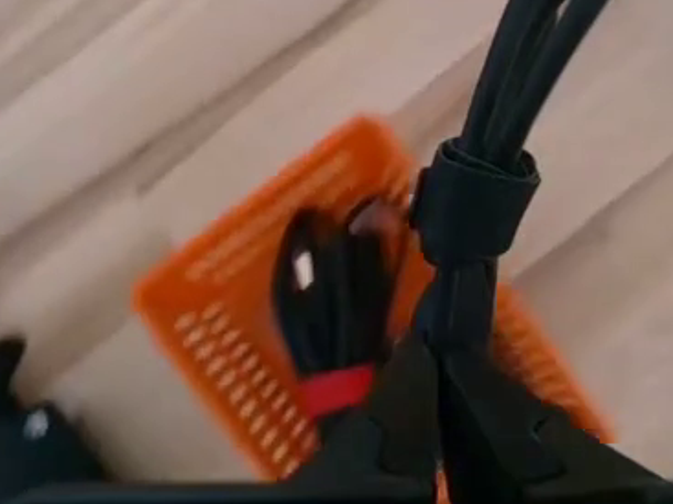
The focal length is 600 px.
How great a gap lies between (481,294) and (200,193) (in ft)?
0.65

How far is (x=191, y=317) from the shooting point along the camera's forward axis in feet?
0.80

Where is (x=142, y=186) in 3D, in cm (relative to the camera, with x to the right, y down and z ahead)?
(-8.9, -3.0, 28.2)

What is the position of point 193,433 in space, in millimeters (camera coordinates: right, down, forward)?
(-66, 84, 279)

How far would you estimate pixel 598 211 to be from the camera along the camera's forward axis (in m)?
0.27

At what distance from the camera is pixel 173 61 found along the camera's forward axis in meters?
0.28

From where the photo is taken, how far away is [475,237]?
10.2cm

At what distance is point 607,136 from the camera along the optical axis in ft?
0.87

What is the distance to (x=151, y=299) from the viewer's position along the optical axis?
22.5cm

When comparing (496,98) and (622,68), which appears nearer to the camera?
(496,98)

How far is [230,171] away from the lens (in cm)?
27.9

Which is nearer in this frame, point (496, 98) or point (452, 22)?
point (496, 98)

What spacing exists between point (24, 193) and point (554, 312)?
0.825 feet

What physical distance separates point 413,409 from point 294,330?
16.5cm

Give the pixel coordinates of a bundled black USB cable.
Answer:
[481,189]

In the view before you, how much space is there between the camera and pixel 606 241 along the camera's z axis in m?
0.27

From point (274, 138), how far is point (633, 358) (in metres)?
0.20

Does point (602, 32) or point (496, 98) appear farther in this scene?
point (602, 32)
